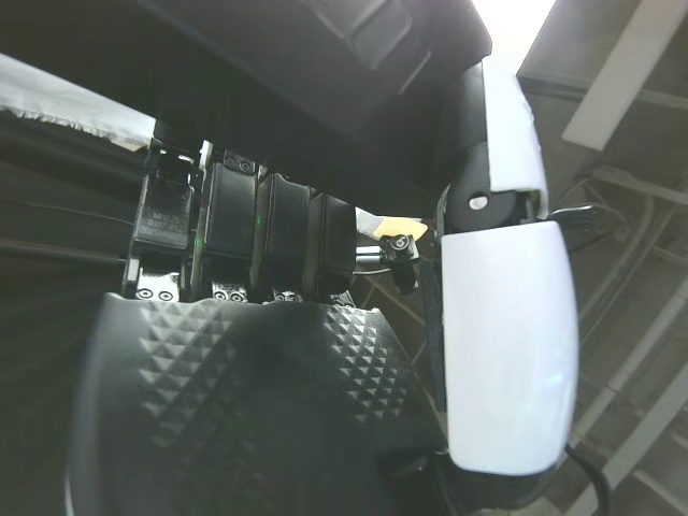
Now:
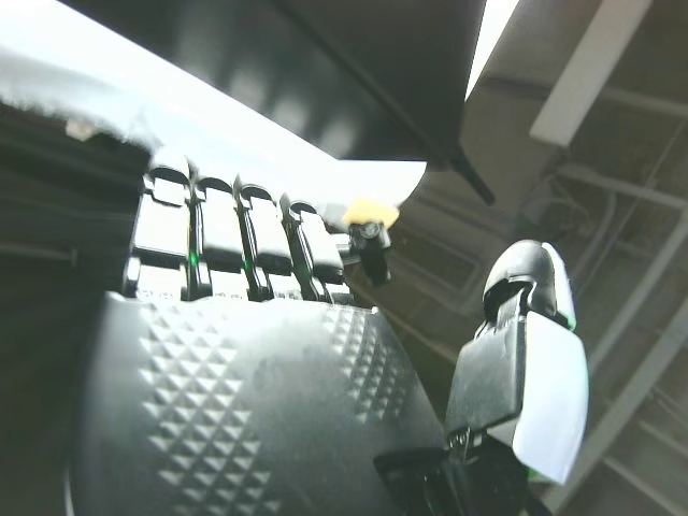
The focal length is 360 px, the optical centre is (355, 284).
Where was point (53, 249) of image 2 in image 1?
[115, 254]
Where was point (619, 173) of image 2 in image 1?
[657, 177]
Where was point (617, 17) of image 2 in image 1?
[658, 17]
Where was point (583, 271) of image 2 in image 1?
[618, 277]
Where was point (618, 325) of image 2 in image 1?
[653, 334]
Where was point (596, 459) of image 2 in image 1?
[627, 472]
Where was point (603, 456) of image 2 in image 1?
[633, 468]
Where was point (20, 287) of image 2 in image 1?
[88, 287]
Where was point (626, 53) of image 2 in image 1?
[667, 53]
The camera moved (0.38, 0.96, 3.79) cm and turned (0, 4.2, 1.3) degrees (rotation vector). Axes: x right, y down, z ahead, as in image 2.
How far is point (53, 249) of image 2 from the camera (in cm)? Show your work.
Same point in image 1: (115, 254)
Lens distortion: too large to triangulate
Estimated depth ≈ 47.9 cm
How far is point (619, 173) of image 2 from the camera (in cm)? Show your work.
Same point in image 1: (657, 177)
Lens distortion: too large to triangulate
Estimated depth ≈ 192.1 cm
